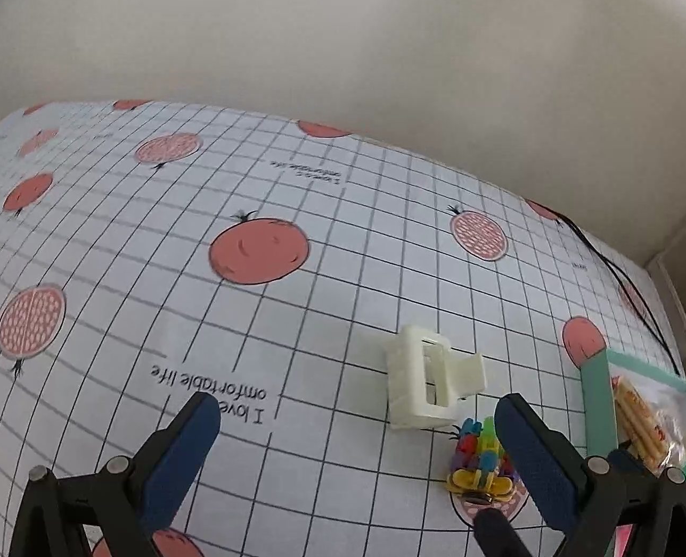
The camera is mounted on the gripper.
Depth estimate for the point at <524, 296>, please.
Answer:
Approximately 25.3 cm.
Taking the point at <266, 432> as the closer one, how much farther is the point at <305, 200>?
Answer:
Approximately 11.7 cm.
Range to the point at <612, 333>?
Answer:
Approximately 25.5 cm.
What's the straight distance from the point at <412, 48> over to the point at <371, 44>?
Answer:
Approximately 5.1 cm.
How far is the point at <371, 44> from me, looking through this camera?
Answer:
Approximately 33.8 cm.
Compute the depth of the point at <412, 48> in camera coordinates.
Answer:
Approximately 33.1 cm.
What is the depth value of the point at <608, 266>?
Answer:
Approximately 31.8 cm.
